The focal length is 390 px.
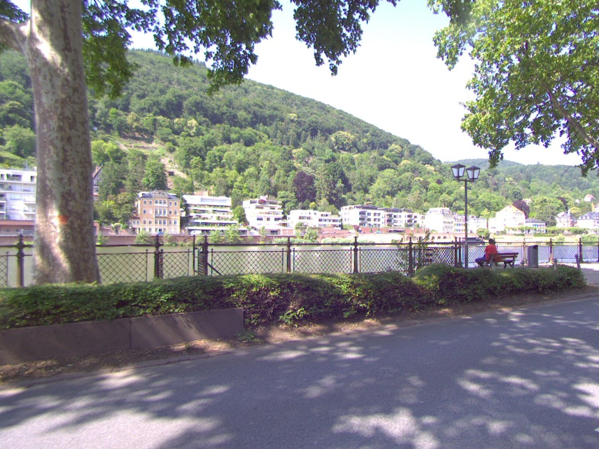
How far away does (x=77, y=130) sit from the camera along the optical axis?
6.17 m

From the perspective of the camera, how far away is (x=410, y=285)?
23.9 ft

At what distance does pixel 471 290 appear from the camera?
8.26 meters

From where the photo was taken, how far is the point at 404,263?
1517cm

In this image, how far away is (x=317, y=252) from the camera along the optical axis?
37.2 ft

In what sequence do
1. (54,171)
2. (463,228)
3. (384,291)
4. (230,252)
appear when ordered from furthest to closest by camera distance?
(463,228)
(230,252)
(384,291)
(54,171)

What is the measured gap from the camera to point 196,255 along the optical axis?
1033 cm

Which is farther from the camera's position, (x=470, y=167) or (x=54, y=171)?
(x=470, y=167)

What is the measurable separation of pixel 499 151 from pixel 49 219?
24.2m

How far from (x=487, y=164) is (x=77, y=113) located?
2429 cm

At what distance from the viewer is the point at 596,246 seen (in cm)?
2182

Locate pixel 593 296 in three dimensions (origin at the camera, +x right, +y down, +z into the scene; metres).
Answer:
(7.09, 1.68, 9.02)

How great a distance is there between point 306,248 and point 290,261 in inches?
22.4

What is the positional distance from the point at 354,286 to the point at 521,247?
16160mm

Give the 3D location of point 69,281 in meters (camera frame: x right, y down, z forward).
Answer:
(-2.89, 0.69, 5.10)

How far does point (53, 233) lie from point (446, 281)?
23.5ft

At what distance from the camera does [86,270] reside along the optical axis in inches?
250

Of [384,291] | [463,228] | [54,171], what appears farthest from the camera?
[463,228]

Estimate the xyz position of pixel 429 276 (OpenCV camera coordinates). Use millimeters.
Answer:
(2545, 982, 7496)

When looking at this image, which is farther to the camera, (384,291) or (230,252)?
(230,252)

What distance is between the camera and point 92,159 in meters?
6.41

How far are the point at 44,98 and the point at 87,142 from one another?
2.56 feet

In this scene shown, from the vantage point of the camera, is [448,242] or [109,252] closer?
[109,252]
